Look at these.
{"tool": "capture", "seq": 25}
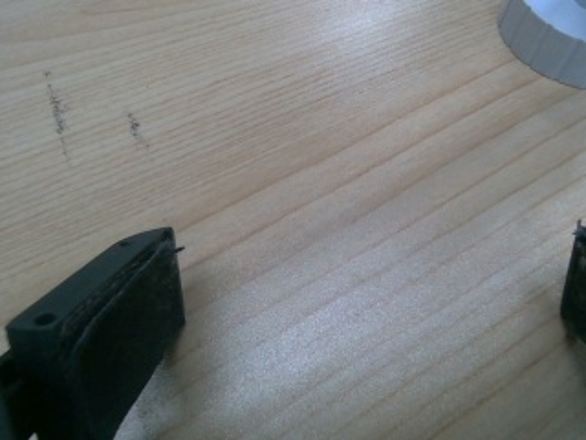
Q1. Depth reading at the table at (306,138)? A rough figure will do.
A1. about 12 cm

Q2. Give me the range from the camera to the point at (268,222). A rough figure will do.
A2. about 11 cm

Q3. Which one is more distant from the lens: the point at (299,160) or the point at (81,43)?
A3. the point at (81,43)

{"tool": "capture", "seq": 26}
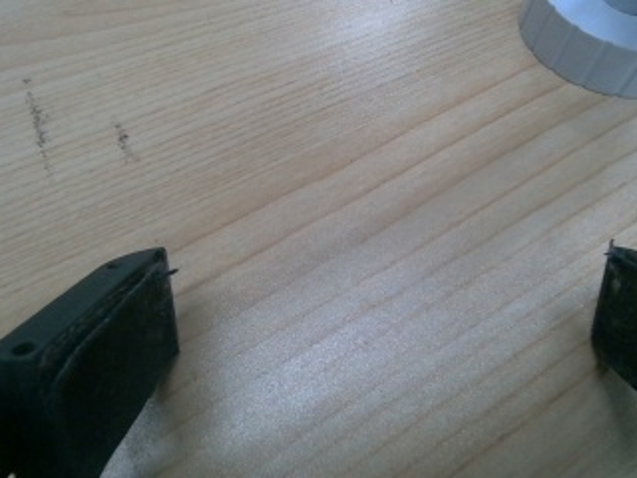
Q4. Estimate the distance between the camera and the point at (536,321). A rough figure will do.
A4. about 9 cm

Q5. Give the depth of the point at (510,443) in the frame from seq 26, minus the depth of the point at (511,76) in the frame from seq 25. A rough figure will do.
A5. -4 cm

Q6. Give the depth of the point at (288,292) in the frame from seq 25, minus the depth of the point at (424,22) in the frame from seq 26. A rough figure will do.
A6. -4 cm

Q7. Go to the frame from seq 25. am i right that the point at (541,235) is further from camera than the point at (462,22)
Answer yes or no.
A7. no

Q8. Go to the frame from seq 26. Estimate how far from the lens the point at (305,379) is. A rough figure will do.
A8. about 9 cm

